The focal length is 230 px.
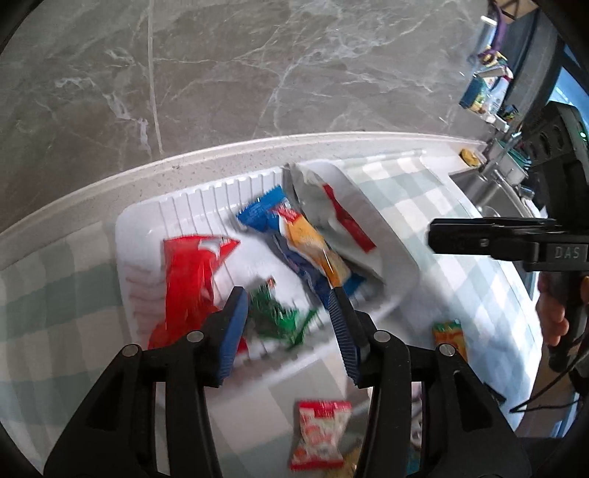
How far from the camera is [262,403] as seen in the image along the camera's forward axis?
147 mm

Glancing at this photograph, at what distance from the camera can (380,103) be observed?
0.27m

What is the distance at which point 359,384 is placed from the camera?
0.06m

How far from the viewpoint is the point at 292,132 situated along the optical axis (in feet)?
0.84

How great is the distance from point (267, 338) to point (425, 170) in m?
0.45

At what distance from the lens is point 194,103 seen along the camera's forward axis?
168mm

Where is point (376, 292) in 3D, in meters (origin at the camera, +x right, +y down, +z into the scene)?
(0.091, 0.059, 0.217)

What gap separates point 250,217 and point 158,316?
0.12 metres

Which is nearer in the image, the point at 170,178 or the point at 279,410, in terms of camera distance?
the point at 279,410

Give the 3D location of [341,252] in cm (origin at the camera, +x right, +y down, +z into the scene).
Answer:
(5.1, 1.6, 21.6)

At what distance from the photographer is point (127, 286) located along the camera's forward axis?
150mm

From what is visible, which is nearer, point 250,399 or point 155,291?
point 250,399

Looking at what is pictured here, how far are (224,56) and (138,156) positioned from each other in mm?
123

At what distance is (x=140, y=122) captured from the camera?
0.498 ft

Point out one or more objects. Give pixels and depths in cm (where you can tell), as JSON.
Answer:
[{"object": "orange packet", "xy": [449, 335], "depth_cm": 19.4}, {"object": "white ribbed tray", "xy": [206, 199], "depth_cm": 23.0}, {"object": "red-and-white packet", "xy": [320, 434]}, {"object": "tap", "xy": [493, 164]}, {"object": "red packet", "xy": [188, 279], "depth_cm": 14.4}, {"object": "green packet", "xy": [280, 313], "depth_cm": 16.5}]

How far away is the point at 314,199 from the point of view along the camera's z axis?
9.26 inches

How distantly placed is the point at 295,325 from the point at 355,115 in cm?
27.8
